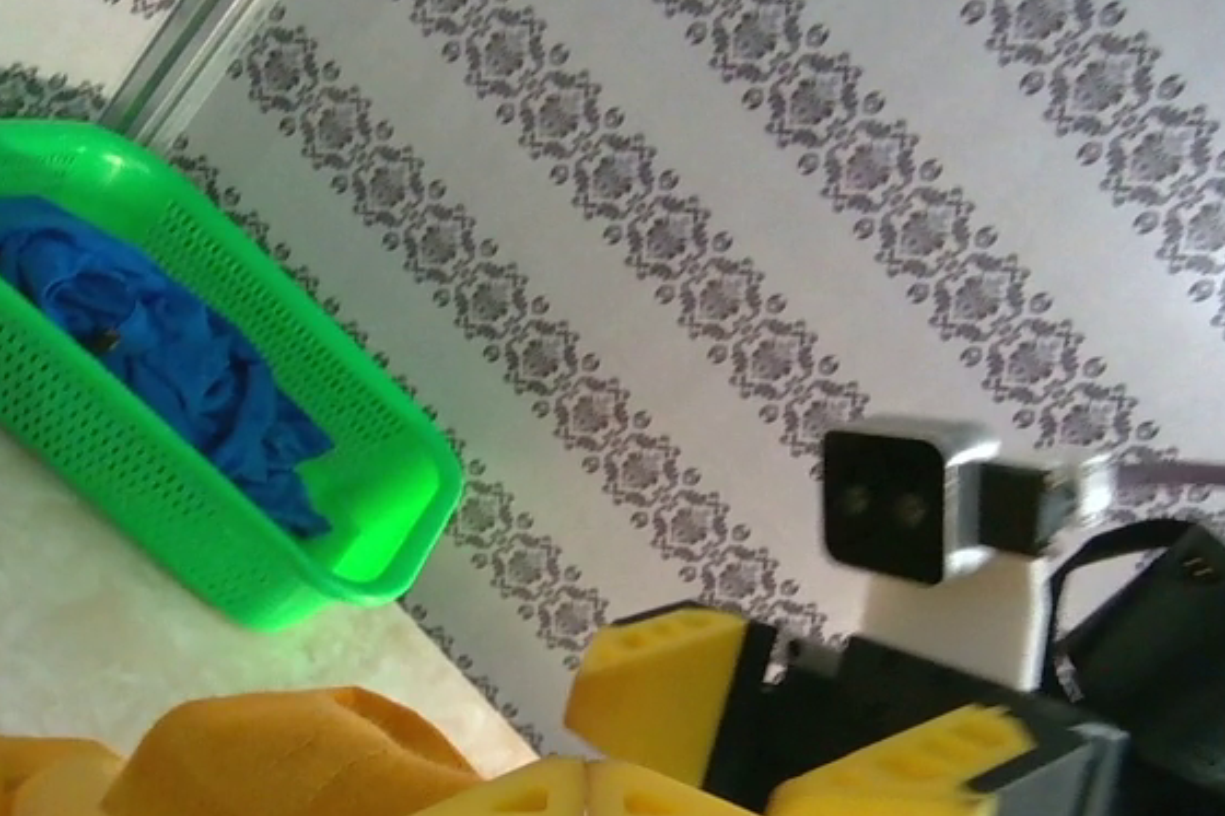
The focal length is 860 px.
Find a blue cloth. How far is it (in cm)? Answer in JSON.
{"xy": [182, 357], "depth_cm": 56.0}
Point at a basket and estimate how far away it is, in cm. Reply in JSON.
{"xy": [386, 488], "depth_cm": 69.6}
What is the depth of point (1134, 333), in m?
0.583
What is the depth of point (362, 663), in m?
0.611
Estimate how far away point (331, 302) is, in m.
0.709
